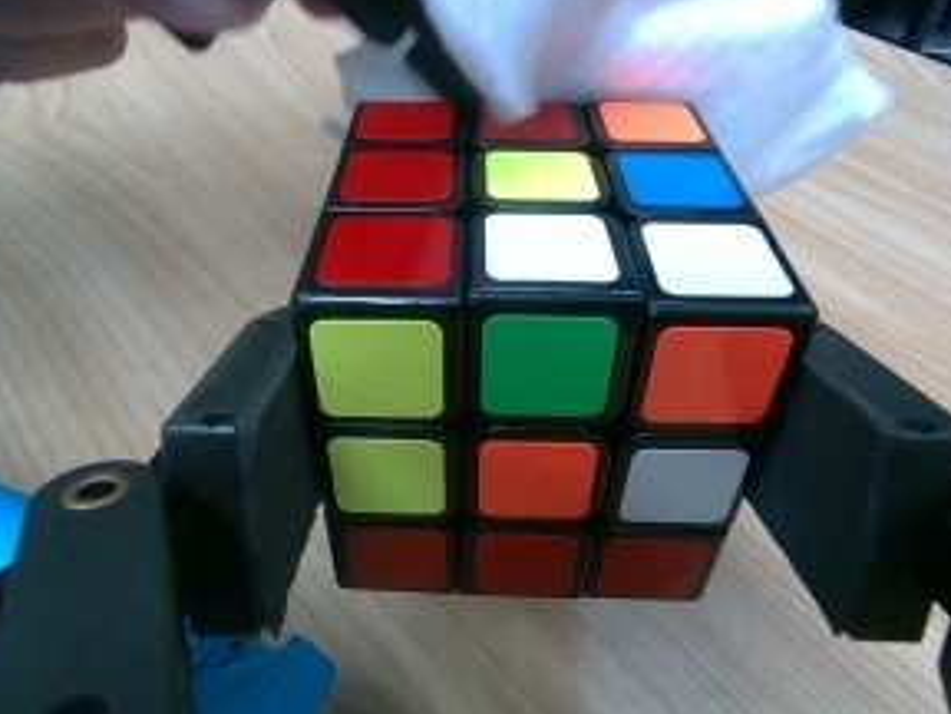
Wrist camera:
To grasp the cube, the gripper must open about 0.05 metres.
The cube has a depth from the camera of 0.08 metres.
